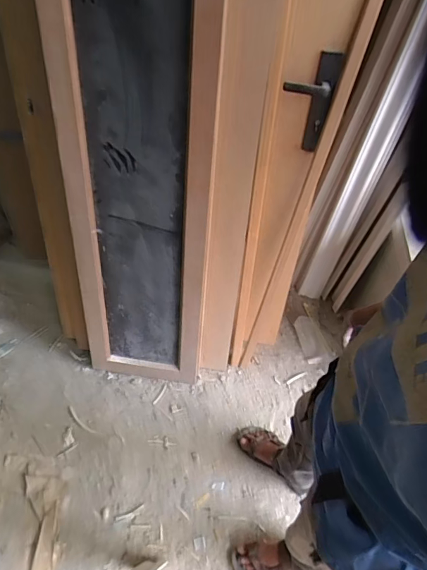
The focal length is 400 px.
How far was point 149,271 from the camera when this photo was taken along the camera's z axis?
1281 mm

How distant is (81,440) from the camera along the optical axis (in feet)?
4.707

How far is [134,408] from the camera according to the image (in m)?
1.508

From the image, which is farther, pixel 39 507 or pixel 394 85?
pixel 39 507

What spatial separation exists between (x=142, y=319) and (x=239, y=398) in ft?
1.602

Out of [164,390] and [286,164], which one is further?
[164,390]

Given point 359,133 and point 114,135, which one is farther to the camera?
point 359,133

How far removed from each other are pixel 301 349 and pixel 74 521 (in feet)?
3.380

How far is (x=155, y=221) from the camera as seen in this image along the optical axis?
3.865ft

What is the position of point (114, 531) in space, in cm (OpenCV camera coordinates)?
(-30.6, 76.2, 125.2)

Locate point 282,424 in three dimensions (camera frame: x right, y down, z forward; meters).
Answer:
(0.253, 0.512, 1.488)

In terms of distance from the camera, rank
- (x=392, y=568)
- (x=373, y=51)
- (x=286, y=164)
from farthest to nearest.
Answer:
(x=286, y=164) → (x=373, y=51) → (x=392, y=568)

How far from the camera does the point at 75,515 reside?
128.7 cm

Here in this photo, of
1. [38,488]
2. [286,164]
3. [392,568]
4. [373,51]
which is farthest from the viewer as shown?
[38,488]

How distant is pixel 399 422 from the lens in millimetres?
309

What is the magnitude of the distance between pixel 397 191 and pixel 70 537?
152.5 cm

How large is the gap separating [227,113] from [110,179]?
1.177ft

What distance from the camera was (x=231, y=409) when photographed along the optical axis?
1.531m

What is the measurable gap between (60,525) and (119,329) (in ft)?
2.090

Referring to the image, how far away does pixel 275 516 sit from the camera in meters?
1.293

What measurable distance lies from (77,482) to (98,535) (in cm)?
18.4

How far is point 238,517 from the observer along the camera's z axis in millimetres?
1291

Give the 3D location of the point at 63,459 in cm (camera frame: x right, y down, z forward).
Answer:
(-51.7, 60.3, 139.8)
